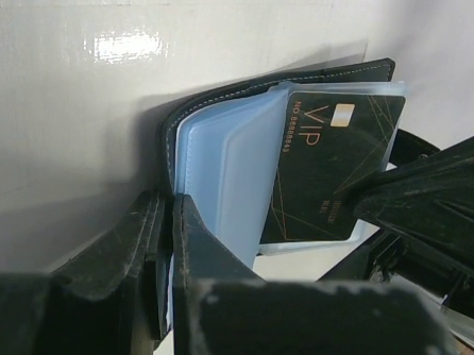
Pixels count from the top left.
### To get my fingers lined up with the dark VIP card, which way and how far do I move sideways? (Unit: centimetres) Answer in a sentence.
The horizontal offset in the image from the tool tip to the dark VIP card is 7.3 cm to the right.

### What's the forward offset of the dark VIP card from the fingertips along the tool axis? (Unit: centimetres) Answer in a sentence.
The approach-axis offset between the TCP and the dark VIP card is 4.2 cm.

